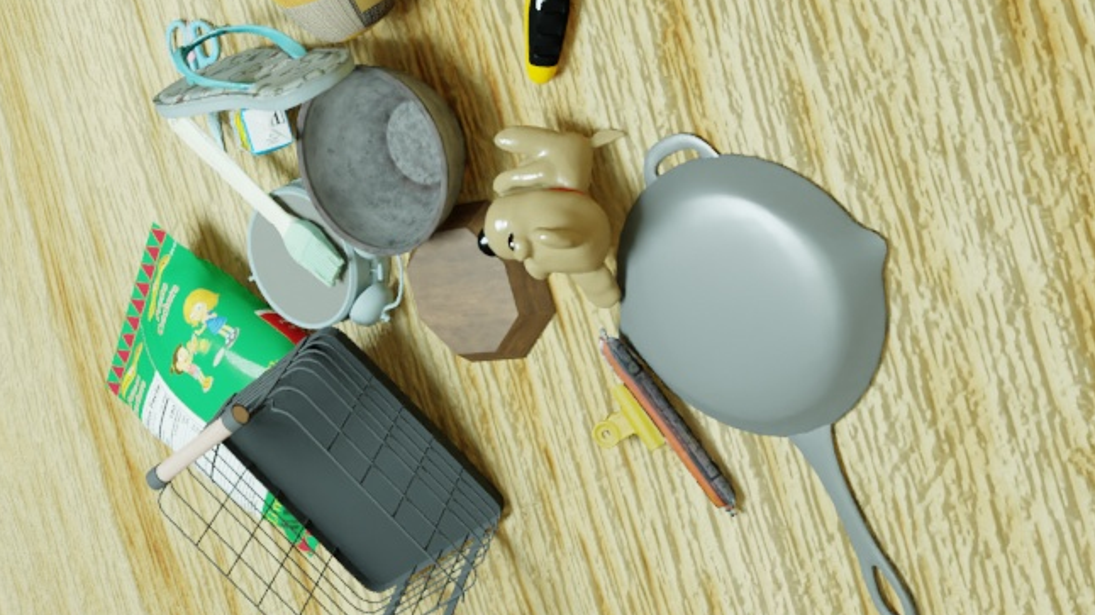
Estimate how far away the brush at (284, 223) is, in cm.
125.8
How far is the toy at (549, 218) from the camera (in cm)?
106.5
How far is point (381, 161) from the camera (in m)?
1.13
